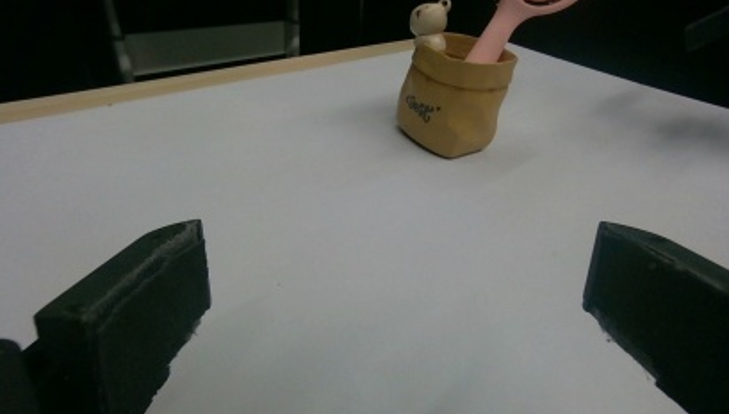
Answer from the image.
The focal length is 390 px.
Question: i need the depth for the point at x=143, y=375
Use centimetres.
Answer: 6.5 cm

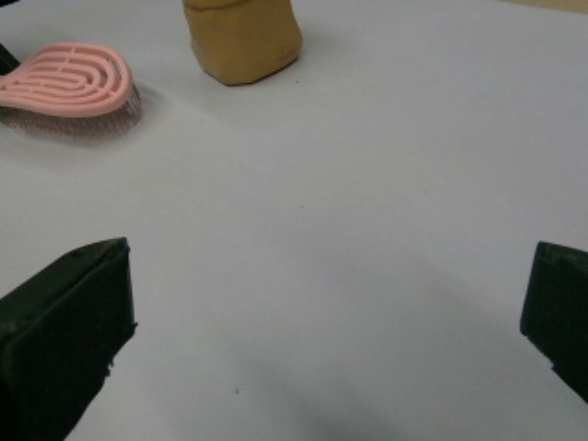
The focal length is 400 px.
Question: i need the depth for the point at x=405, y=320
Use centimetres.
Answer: 16.2 cm

